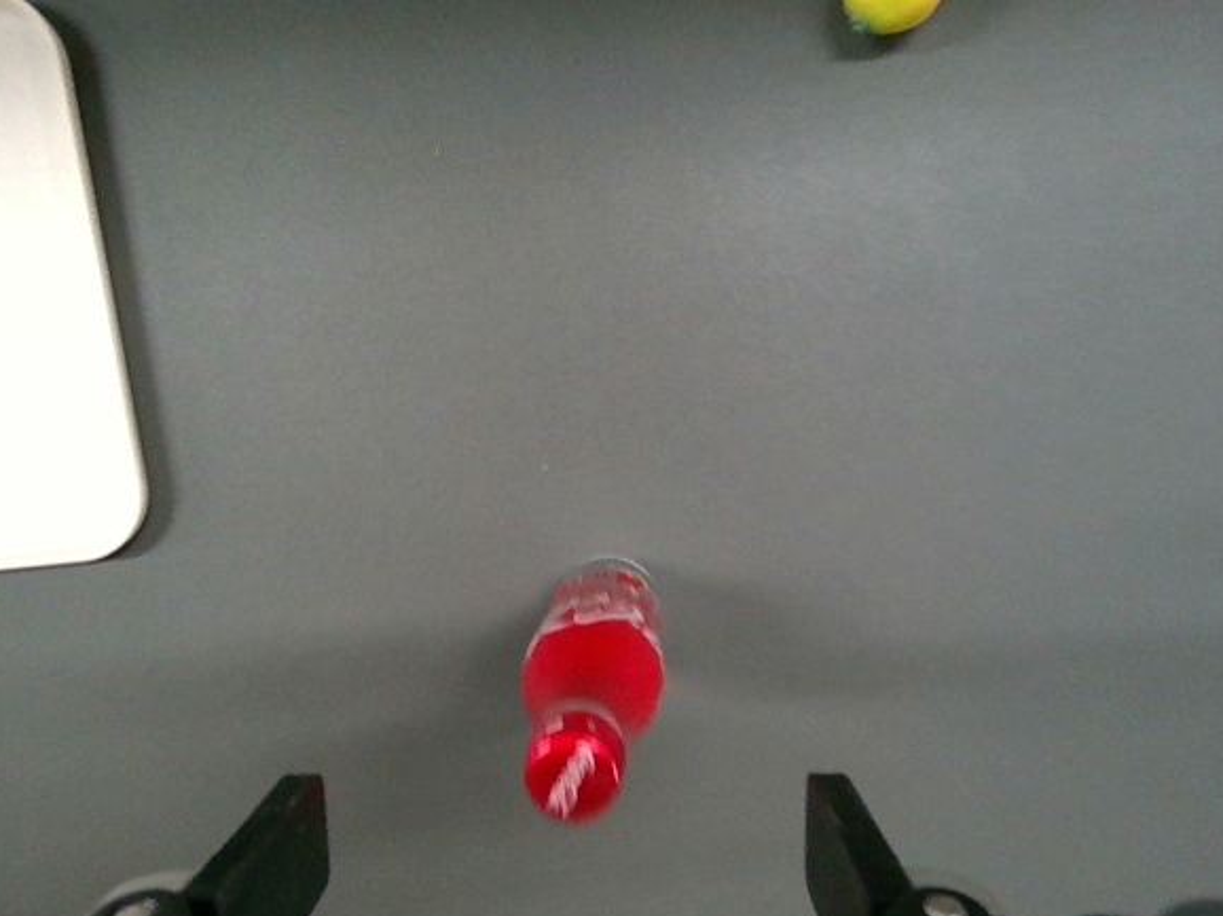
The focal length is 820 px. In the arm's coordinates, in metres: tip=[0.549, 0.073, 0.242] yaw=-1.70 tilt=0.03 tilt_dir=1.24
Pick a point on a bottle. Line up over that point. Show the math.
Bottle: at (593, 682)
Going straight down, the gripper lands at: (597, 597)
Error right in the image: about 0.001 m
Error up in the image: about -0.015 m
Image right, in the arm's axes = (cos(yaw), sin(yaw)) = (cos(-1.70), sin(-1.70)) = (-0.129, -0.992)
Image up, in the arm's axes = (-sin(yaw), cos(yaw)) = (0.992, -0.129)
Move = error right * image right + error up * image up = 0.001 * (-0.129, -0.992) + (-0.015) * (0.992, -0.129) = (-0.015, 0.001) m
New position = tip + move = (0.549, 0.073) + (-0.015, 0.001) = (0.534, 0.074) m
Length of the move = sqrt((-0.015)^2 + 0.001^2) = 0.015 m
Lined up before the move (within 0.02 m)? 0.015 < 0.02, so yes
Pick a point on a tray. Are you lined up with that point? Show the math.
Tray: at (20, 320)
Going straight down, the gripper lands at: (597, 597)
Error right in the image: about -0.280 m
Error up in the image: about 0.122 m
Image right, in the arm's axes = (cos(yaw), sin(yaw)) = (cos(-1.70), sin(-1.70)) = (-0.129, -0.992)
Image up, in the arm's axes = (-sin(yaw), cos(yaw)) = (0.992, -0.129)
Move = error right * image right + error up * image up = -0.280 * (-0.129, -0.992) + 0.122 * (0.992, -0.129) = (0.157, 0.262) m
New position = tip + move = (0.549, 0.073) + (0.157, 0.262) = (0.706, 0.335) m
Length of the move = sqrt(0.157^2 + 0.262^2) = 0.305 m
Lined up (within 0.02 m)? 0.305 >= 0.02, so no
